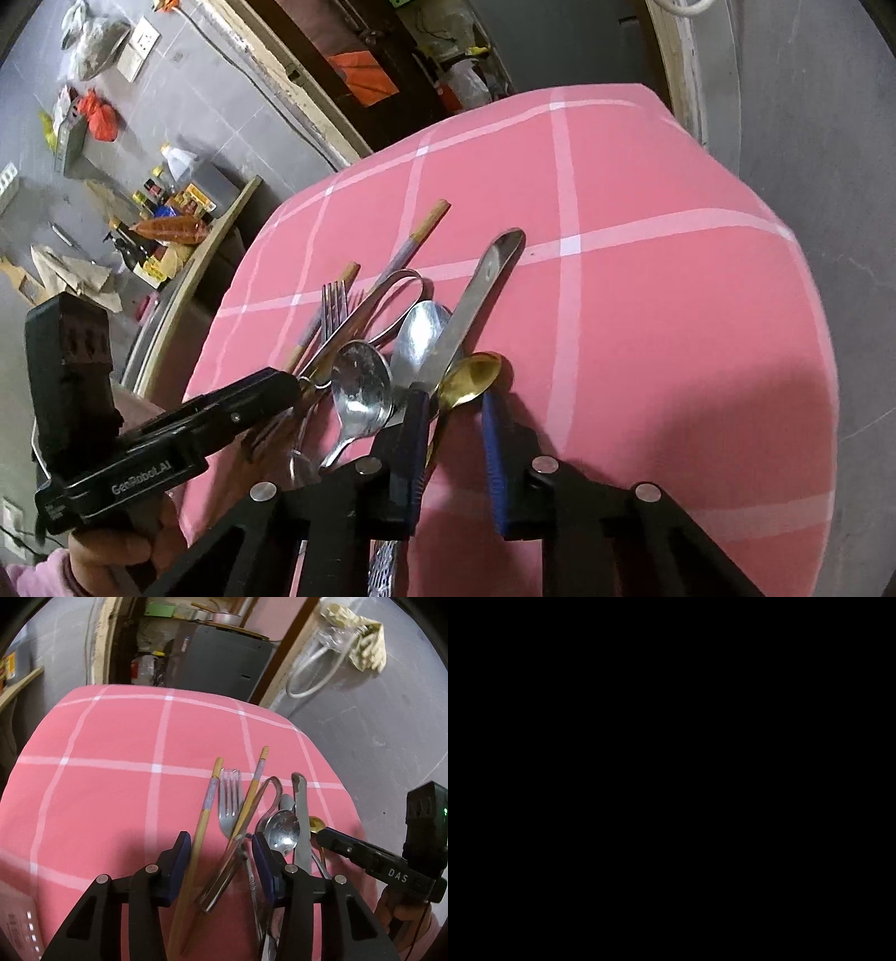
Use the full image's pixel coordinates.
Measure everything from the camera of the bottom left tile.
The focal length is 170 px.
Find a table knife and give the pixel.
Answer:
[301, 821]

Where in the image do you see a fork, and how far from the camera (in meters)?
(230, 799), 0.156 meters

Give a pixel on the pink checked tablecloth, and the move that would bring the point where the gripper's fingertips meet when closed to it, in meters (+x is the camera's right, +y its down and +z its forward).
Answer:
(112,793), offset (-0.090, -0.034, -0.008)

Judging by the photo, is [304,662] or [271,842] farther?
[304,662]

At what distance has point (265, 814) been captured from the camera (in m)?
0.161

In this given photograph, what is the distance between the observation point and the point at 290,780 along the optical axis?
0.201 m

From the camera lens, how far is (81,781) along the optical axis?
0.115m

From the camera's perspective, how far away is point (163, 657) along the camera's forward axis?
1.108 metres

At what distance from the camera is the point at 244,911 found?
0.108 meters

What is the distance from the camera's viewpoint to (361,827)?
0.677 ft

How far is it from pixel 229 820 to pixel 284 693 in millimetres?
713

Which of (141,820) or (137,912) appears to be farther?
(141,820)

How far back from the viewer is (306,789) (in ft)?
0.653

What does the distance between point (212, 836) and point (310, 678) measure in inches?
29.96

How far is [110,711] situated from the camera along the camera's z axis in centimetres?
15.6

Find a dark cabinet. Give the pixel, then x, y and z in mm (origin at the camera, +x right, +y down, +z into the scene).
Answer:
(218,664), at (-15, -716, 772)

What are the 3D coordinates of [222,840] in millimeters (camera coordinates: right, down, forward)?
(1, 39, 136)

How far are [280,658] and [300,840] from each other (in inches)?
30.04

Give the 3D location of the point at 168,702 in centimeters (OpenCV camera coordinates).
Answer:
(-6.6, -11.2, 18.8)

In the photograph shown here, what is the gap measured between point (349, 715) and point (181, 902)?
0.713m
